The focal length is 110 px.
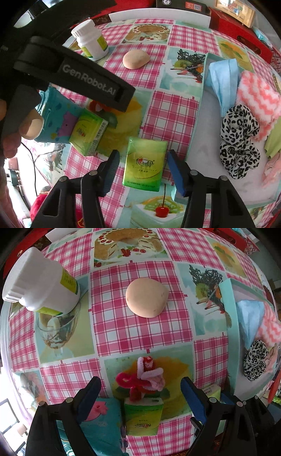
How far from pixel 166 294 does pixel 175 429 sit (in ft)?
0.693

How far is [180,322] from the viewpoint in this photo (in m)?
0.127

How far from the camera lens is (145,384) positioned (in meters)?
0.110

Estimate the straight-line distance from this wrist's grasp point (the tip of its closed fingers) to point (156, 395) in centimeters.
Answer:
3.6

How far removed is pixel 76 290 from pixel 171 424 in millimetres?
242

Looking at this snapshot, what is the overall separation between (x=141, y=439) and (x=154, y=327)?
192 mm

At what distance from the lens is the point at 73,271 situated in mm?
112

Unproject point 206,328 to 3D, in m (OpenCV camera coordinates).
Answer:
(0.093, -0.029, 0.129)

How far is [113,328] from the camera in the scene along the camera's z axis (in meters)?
0.125

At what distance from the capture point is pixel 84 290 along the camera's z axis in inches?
4.68

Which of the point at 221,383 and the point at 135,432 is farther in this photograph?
the point at 221,383

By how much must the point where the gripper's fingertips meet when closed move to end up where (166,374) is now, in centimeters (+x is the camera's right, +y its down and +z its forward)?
(3.4, -0.2, 0.1)

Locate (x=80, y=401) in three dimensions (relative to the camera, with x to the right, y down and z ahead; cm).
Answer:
(-4.7, 4.1, 6.7)

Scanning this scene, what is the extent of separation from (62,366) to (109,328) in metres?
0.092

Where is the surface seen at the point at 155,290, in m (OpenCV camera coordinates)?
(0.017, -0.066, 0.108)

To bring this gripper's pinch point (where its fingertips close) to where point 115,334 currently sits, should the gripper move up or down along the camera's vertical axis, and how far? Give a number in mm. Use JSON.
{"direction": "up", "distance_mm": 51}

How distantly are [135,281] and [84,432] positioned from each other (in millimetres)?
159

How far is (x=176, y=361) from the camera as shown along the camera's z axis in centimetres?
13.1

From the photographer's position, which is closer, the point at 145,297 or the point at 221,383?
the point at 145,297

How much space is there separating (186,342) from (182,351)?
0.013m

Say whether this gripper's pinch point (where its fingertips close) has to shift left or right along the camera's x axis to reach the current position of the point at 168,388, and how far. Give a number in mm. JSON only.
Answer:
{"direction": "right", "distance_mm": 39}

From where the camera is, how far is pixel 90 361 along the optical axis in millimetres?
127

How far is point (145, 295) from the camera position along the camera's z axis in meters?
0.108

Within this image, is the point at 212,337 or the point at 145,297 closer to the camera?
the point at 145,297

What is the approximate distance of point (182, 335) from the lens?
0.421 ft
